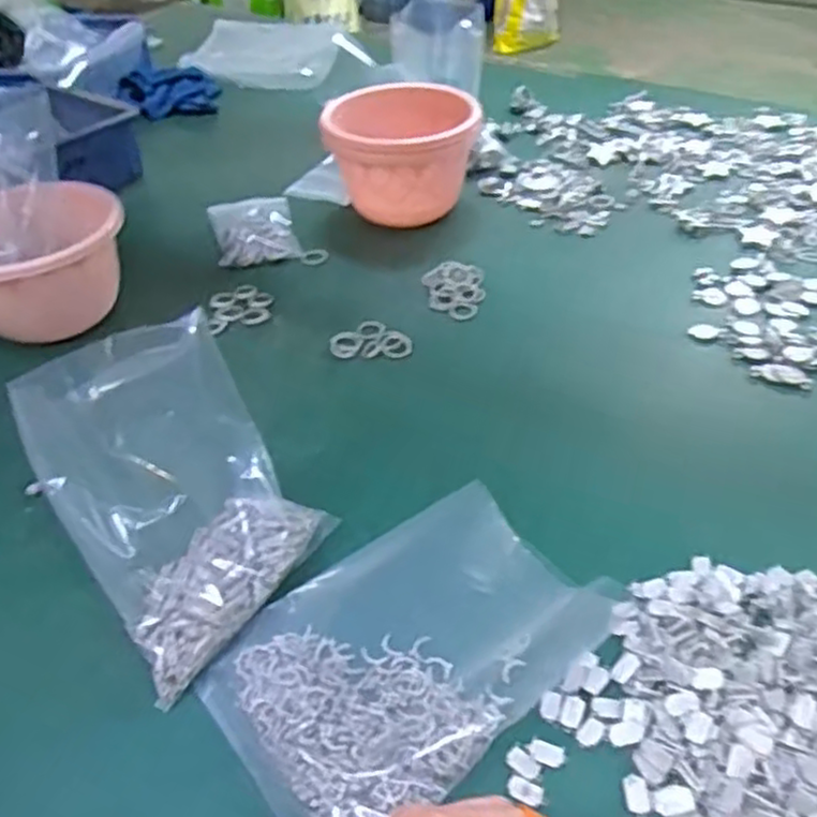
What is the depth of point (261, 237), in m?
0.735
